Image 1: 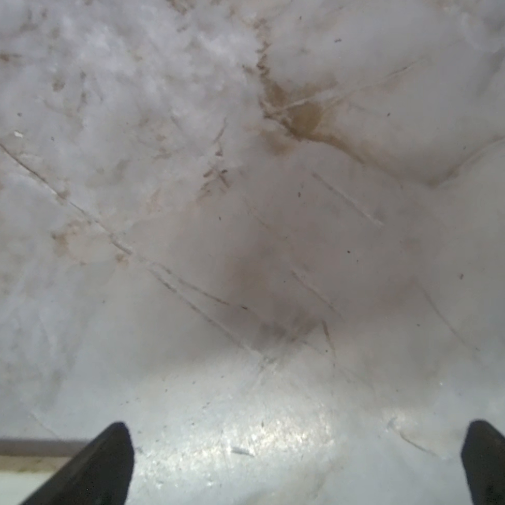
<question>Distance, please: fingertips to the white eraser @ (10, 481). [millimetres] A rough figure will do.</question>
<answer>112</answer>
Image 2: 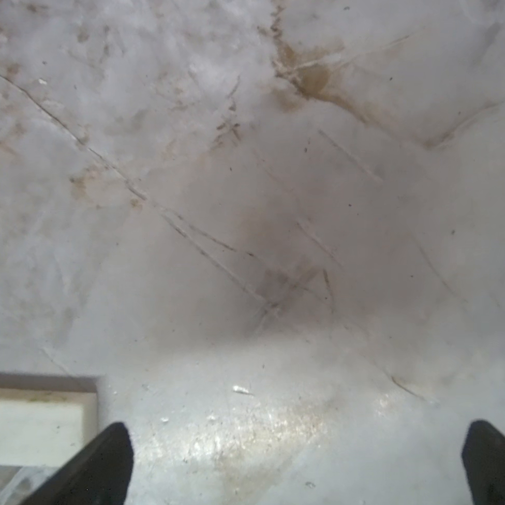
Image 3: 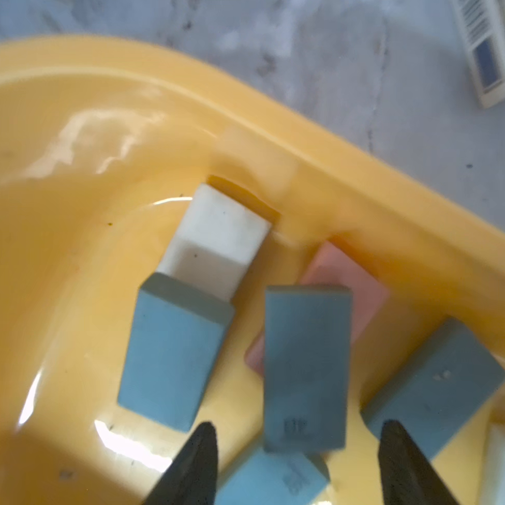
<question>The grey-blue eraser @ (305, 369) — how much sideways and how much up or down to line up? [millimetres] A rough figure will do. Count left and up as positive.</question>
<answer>-1, +15</answer>
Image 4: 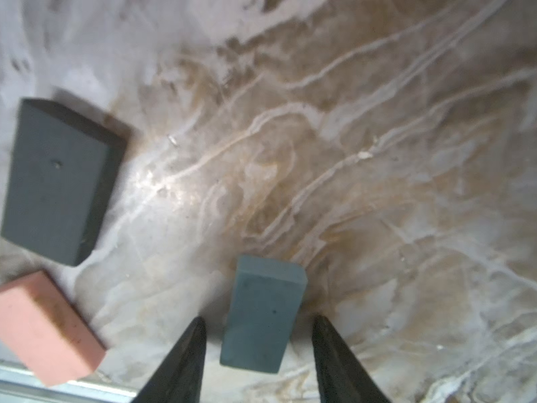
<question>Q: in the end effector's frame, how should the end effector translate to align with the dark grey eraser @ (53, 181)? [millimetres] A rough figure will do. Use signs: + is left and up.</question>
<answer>+61, +63</answer>
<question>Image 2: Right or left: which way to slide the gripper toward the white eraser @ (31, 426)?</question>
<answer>left</answer>
